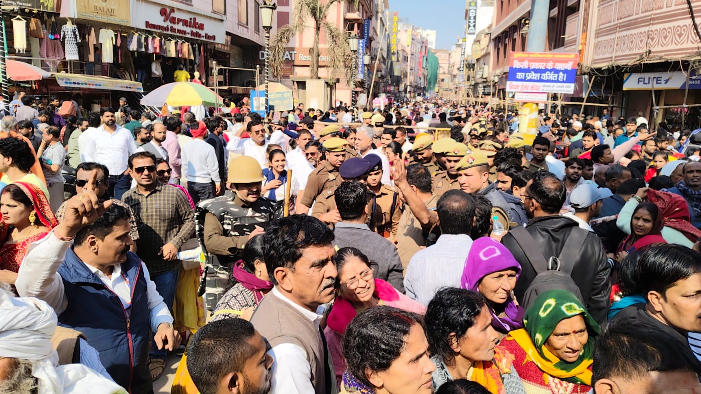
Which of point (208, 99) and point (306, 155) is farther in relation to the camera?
point (208, 99)

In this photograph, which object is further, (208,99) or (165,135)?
(208,99)

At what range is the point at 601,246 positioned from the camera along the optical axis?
334cm

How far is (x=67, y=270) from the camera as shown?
2.84 metres

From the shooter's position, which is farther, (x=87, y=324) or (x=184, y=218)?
(x=184, y=218)

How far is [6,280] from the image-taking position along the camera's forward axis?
9.66 feet

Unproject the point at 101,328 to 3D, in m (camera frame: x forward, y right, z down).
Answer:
(2.91, -1.42, 0.75)

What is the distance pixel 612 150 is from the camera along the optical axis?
9062mm

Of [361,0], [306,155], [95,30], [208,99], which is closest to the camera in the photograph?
[306,155]

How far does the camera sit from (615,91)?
20.2 m

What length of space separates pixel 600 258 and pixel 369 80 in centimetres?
5794

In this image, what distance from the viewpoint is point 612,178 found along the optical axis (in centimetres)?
566

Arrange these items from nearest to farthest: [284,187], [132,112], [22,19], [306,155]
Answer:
1. [284,187]
2. [306,155]
3. [132,112]
4. [22,19]

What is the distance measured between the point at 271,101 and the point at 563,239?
1075 cm

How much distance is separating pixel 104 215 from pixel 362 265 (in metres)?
1.53

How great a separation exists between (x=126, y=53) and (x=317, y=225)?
24.3 metres

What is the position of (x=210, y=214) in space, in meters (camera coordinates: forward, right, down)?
(4.09, -1.13, 0.14)

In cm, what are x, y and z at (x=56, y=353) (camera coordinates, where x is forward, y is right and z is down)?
(201, -116, 62)

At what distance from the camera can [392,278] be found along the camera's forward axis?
3477 mm

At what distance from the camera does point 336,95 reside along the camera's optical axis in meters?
37.7

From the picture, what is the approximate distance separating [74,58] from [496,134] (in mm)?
16397

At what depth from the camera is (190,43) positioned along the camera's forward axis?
1113 inches

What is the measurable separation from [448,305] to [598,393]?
712 mm
